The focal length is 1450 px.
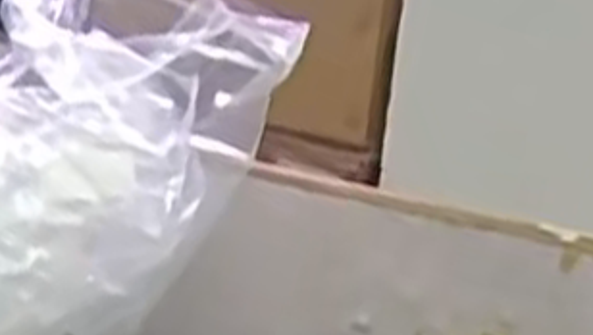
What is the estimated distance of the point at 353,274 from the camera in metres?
0.661

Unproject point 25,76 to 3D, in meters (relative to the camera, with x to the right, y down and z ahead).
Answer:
(-0.116, -0.039, 0.618)

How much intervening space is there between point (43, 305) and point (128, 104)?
0.094m

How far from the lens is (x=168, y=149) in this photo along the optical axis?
2.025ft

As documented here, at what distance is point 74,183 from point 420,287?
16.1cm

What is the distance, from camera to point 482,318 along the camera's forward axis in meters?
0.634

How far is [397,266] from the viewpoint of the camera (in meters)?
0.649

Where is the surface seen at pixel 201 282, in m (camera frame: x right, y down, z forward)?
(-0.046, 0.056, 0.701)

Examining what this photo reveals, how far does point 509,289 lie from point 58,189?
7.71 inches

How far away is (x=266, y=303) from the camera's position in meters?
0.689

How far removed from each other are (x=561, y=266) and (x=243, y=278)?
0.156 metres

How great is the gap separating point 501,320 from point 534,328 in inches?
0.56

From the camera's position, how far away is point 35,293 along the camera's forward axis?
0.610 meters

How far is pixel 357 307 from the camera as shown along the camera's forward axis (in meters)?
0.663

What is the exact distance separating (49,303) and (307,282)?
12.7 centimetres

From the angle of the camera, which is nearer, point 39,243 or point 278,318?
point 39,243

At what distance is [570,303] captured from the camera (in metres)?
0.618

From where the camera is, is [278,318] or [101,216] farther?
[278,318]

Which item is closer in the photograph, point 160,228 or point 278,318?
point 160,228

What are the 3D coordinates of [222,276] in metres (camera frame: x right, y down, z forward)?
(-0.036, 0.052, 0.694)

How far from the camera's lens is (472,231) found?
2.050 feet
